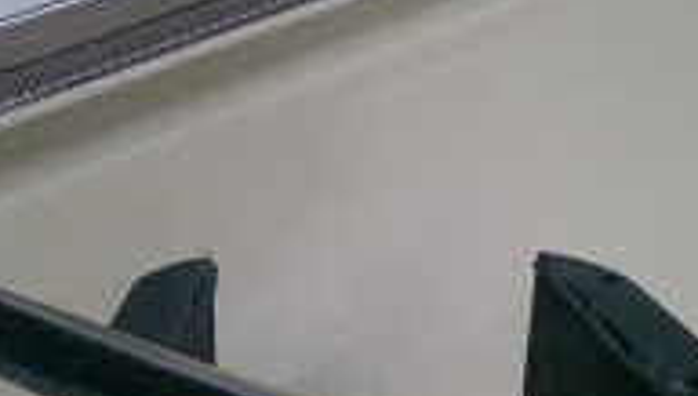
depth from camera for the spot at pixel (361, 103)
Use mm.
Roughly 180 mm from the viewpoint.
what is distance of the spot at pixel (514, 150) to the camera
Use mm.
The depth is 179 mm.
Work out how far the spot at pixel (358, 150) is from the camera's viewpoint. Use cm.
Around 17.2 cm.
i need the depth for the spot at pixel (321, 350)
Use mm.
The spot at pixel (321, 350) sits about 141 mm away.
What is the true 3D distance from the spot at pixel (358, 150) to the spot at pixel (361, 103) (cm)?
It comes to 1.4 cm.
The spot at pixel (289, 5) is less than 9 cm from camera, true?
Nope
